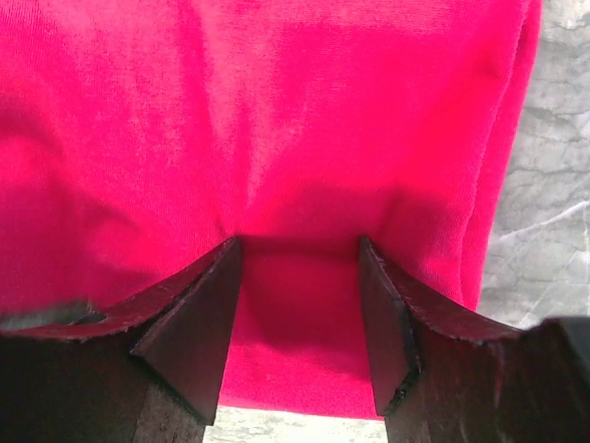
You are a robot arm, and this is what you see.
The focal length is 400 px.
1. What's the along-axis gap between the gripper tips and the cloth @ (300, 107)?
Options: 0.024 metres | 0.040 metres
0.024 metres
